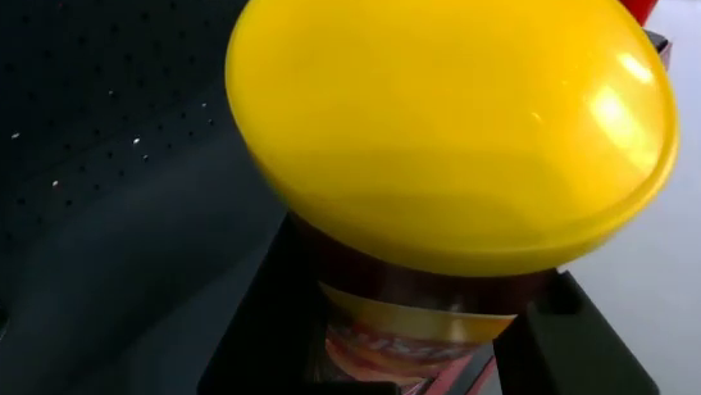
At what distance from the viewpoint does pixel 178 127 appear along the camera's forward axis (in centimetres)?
42.7

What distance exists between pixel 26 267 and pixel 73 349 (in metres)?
0.101

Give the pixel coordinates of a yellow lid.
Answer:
[454, 107]

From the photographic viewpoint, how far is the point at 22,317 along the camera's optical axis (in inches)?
12.83

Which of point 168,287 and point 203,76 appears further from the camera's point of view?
point 203,76

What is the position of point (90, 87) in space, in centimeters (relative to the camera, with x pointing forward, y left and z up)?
(35.6, 21.6, 9.1)

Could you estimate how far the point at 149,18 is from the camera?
0.362m

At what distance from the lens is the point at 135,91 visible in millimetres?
382

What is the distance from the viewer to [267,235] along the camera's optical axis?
14.40 inches

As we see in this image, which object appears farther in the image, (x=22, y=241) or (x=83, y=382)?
(x=22, y=241)

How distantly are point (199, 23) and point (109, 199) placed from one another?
187 mm

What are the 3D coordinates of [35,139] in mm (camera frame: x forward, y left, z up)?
(346, 254, 47)

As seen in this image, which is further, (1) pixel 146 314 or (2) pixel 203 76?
(2) pixel 203 76

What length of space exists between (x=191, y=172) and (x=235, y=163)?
0.044 m

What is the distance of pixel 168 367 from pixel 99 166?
0.205 meters

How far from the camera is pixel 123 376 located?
0.290 metres

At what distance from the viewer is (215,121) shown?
17.83 inches

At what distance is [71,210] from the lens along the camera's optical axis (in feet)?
1.283
